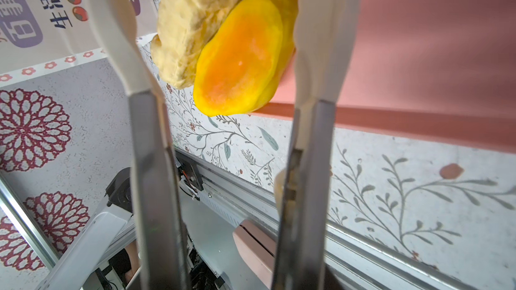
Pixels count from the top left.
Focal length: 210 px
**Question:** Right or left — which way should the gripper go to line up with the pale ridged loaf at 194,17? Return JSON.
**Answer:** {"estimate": "left"}

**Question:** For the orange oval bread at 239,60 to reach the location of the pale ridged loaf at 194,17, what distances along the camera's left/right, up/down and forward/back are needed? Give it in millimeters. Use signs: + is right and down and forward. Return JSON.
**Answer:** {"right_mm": -29, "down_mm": -24, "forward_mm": -8}

